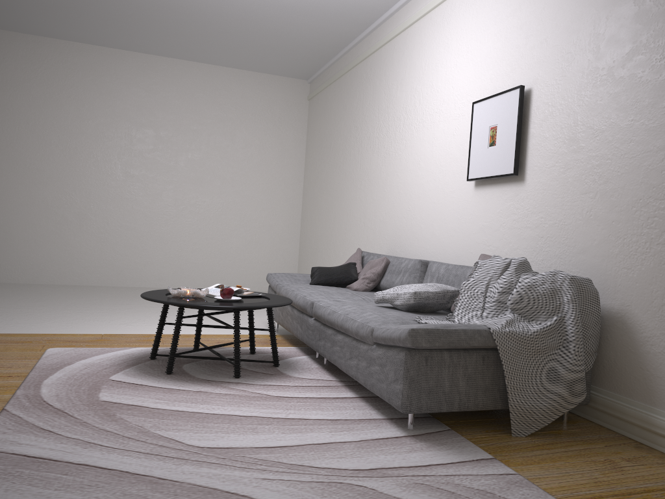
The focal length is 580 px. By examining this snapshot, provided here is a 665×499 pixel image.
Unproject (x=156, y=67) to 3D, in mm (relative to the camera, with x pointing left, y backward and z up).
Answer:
(2749, -7956, 2528)

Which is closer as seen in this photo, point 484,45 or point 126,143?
point 484,45

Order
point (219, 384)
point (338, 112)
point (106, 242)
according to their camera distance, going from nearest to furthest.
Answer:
point (219, 384), point (338, 112), point (106, 242)

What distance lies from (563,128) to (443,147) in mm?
1427

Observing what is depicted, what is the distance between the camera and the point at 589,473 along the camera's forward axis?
2.29 m

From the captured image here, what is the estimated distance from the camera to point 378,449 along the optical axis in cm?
237

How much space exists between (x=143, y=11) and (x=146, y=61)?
5.48ft

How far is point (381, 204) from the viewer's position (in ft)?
19.2

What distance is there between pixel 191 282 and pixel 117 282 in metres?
0.97

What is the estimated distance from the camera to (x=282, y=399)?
2982 millimetres

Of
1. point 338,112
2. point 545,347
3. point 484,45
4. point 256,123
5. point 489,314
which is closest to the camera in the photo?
point 545,347

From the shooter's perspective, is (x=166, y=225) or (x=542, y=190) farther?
(x=166, y=225)

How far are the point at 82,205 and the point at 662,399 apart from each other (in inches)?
286

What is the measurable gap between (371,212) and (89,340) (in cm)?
304

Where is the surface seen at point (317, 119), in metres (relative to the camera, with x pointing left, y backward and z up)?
(0.55, -8.24, 1.87)

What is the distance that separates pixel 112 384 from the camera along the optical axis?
3045 mm

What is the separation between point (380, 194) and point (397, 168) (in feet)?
1.41

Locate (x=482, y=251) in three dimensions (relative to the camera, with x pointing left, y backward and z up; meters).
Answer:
(-0.90, -4.09, -0.01)

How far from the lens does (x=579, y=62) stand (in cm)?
327

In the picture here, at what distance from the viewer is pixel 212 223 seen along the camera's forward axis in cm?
831

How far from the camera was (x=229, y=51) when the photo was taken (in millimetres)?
7526

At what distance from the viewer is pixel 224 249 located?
27.5 ft

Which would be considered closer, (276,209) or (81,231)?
(81,231)
